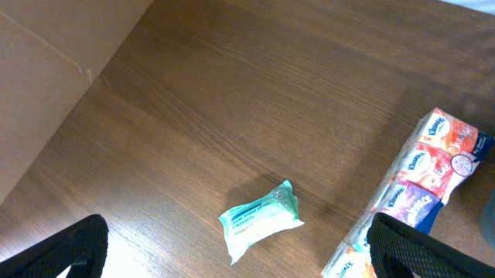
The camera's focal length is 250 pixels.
**Question:** How far forward of the tool tip is the teal wipes packet, along the tool axis? I need it in meters.
**Answer:** 0.190 metres

**Question:** How far to the left or right of where the gripper is pointing is the teal wipes packet? I need it in meters.
**Answer:** 0.007 metres to the right

